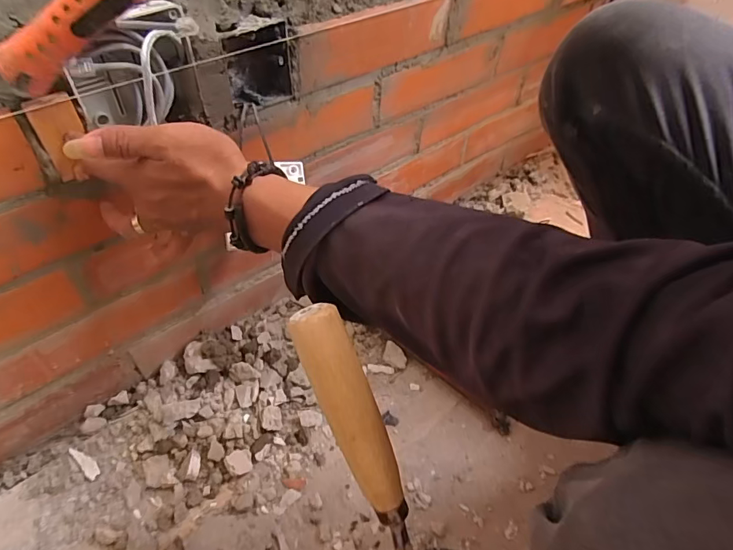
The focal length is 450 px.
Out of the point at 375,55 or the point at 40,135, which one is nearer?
the point at 40,135

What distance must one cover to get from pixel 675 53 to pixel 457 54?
12.27 inches

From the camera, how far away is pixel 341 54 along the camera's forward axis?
0.480 meters

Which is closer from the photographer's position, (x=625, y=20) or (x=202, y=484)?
(x=625, y=20)

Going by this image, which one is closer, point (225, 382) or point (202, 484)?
point (202, 484)

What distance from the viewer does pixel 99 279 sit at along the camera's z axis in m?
0.425

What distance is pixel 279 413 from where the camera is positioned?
0.503m

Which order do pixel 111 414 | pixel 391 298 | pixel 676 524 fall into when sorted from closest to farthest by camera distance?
pixel 676 524 → pixel 391 298 → pixel 111 414

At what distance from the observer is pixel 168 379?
1.733 feet

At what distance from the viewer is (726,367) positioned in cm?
14.7

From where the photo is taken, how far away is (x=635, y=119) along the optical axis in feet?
1.223

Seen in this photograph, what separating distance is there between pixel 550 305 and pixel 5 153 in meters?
0.380

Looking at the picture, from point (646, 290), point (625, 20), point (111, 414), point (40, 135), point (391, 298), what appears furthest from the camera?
point (111, 414)

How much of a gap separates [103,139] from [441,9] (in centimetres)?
43.9

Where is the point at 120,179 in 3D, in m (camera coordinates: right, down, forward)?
(-0.178, -0.069, 0.308)

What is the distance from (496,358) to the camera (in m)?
0.217

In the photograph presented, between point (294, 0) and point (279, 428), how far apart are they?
0.450 meters

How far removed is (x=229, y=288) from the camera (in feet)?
1.814

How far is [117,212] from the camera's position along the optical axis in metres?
0.353

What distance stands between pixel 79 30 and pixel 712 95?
1.450 ft

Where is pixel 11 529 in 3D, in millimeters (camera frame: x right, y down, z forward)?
(-346, 248, 405)

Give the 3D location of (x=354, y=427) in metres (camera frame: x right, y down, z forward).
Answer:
(-0.008, 0.087, 0.257)

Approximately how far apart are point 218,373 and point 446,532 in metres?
0.297
